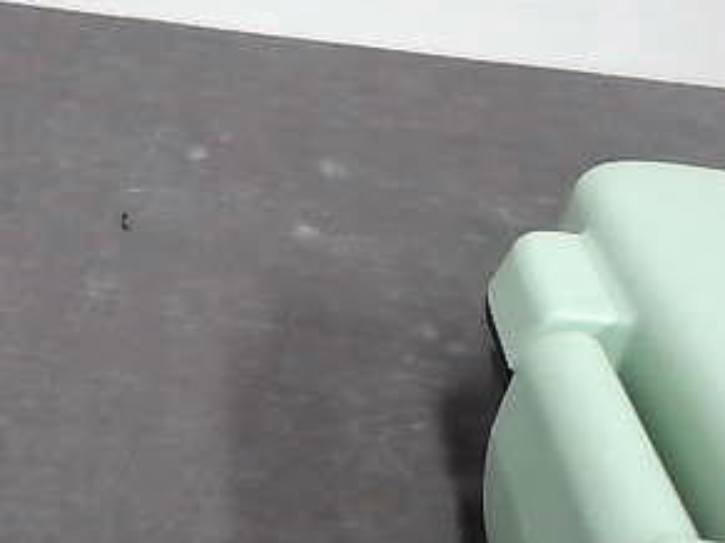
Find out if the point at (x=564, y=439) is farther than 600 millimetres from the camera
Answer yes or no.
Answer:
No
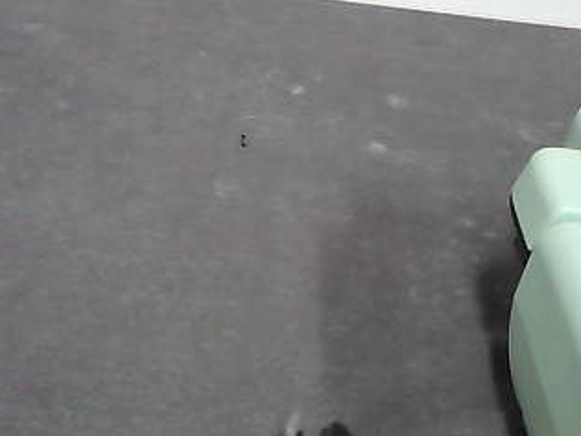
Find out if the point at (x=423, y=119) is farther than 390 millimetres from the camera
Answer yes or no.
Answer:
Yes
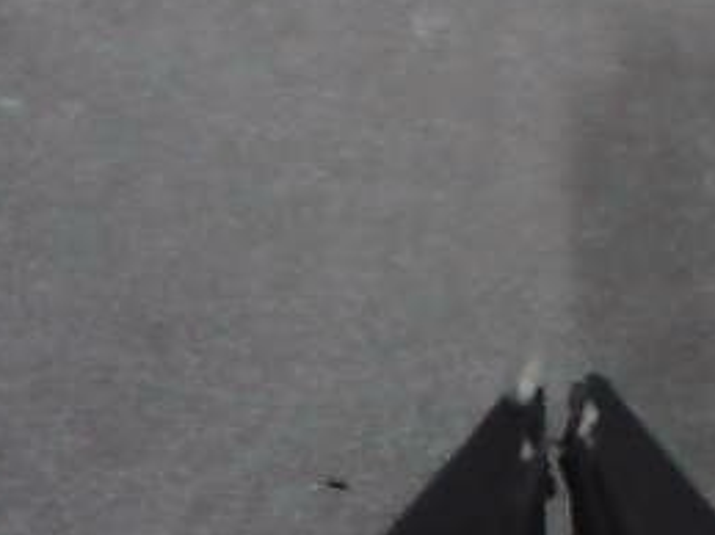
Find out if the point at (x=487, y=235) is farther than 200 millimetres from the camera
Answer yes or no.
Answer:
Yes
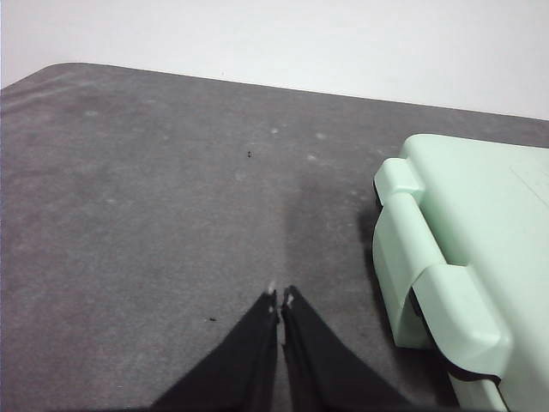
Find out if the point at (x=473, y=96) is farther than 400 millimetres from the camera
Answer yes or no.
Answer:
Yes
